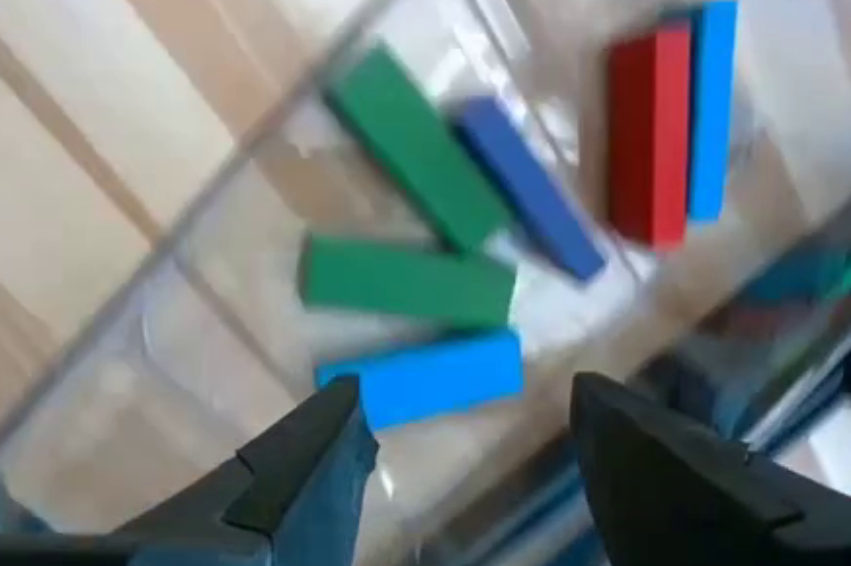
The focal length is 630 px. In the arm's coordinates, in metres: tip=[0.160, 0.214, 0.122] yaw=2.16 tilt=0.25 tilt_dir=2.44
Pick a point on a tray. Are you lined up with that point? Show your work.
Tray: pixel (133, 301)
Going straight down, the gripper lands at: (371, 258)
Offset right in the image ≈ -0.079 m
Offset up in the image ≈ -0.013 m
Image right, in the arm's axes = (cos(yaw), sin(yaw)) = (cos(2.16), sin(2.16)) = (-0.556, 0.831)
Image up, in the arm's axes = (-sin(yaw), cos(yaw)) = (-0.831, -0.556)
Move = offset right × image right + offset up × image up = -0.079 × (-0.556, 0.831) + (-0.013) × (-0.831, -0.556) = (0.055, -0.058) m
New position = tip + move = (0.160, 0.214) + (0.055, -0.058) = (0.215, 0.156) m
Length of the move = √(0.055² + (-0.058)²) = 0.080 m
Lined up (within 0.02 m)? 0.080 ≥ 0.02, so no
